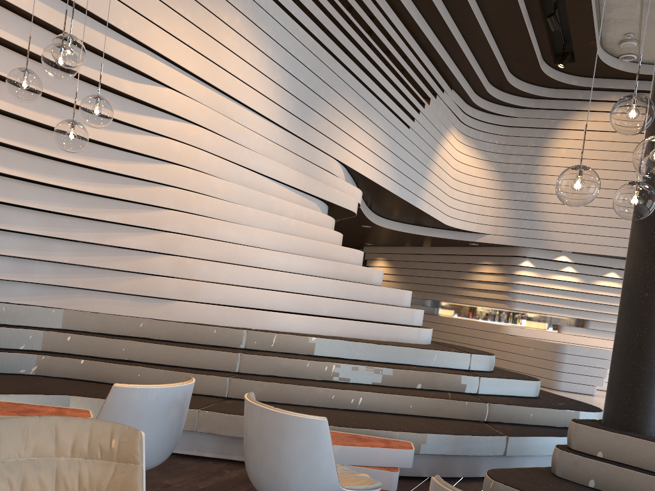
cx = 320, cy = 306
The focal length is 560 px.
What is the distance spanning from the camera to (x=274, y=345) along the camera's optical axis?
15.7 ft

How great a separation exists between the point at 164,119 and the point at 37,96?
152cm

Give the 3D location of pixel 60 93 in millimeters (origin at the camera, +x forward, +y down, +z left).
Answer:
(3729, -1412, 1723)

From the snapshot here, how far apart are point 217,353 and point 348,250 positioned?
1980 millimetres

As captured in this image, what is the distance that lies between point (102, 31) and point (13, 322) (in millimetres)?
2197

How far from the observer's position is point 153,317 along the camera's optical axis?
15.0 ft

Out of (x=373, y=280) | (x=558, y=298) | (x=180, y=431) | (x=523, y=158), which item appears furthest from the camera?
(x=558, y=298)

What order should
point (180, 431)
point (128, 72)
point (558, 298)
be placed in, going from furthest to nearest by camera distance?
point (558, 298), point (128, 72), point (180, 431)

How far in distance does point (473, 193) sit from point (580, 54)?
2.95 metres

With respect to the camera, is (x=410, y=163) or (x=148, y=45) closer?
(x=148, y=45)

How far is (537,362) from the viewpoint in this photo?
1131 cm

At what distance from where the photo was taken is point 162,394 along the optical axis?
2724 millimetres

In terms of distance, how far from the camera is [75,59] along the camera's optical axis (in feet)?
9.02

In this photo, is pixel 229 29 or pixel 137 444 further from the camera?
pixel 229 29

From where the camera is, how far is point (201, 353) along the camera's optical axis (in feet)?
14.8

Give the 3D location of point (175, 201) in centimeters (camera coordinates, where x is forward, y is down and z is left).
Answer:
(453, -84, 117)

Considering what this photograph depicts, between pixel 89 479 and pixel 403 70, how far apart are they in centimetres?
778

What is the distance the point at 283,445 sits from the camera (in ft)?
8.30

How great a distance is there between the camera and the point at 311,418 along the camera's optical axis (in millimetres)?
2492

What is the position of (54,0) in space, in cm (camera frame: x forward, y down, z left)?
(344, -187, 162)

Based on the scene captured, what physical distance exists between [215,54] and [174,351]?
2.46 metres

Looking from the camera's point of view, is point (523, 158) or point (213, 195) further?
point (523, 158)

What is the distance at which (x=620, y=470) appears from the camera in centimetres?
329
